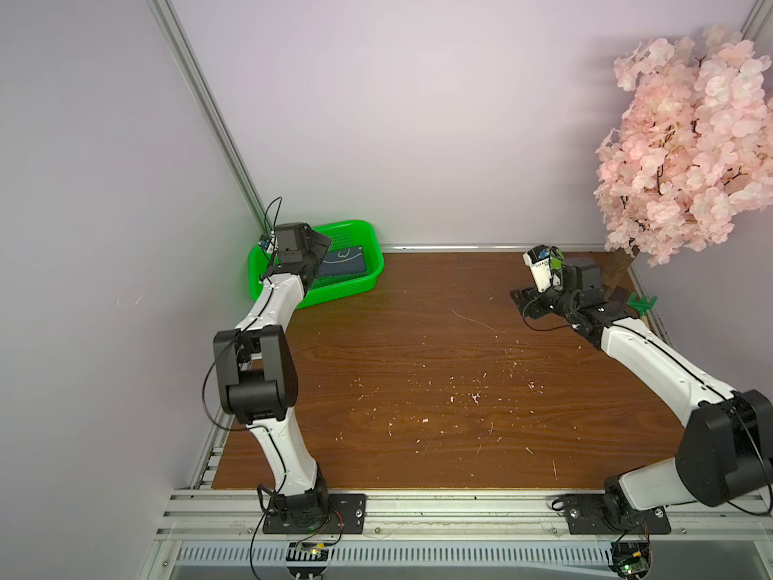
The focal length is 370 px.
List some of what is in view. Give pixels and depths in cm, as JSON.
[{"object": "pink artificial blossom tree", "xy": [676, 164], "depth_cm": 68.9}]
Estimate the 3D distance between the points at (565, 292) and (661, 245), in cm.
30.5
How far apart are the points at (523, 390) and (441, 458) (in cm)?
25.7
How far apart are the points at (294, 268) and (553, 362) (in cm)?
68.1
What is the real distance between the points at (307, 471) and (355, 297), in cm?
53.8
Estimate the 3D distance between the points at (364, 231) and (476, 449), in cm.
72.6
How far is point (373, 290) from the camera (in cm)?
111.6
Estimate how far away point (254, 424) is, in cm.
55.0
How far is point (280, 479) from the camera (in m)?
0.618
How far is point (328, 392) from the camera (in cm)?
92.8
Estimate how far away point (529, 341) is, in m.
1.006
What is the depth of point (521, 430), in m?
0.861
